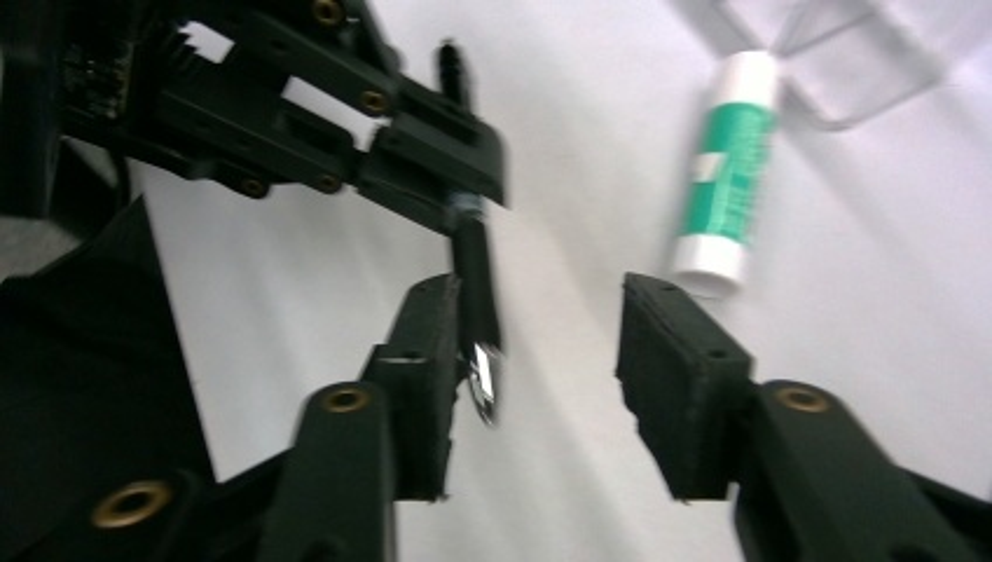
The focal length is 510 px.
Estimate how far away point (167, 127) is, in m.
0.134
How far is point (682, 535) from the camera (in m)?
0.171
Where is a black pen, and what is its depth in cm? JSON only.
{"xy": [480, 343], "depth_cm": 12.6}
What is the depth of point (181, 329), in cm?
21.3
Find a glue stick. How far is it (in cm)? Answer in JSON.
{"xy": [712, 251], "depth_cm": 17.6}
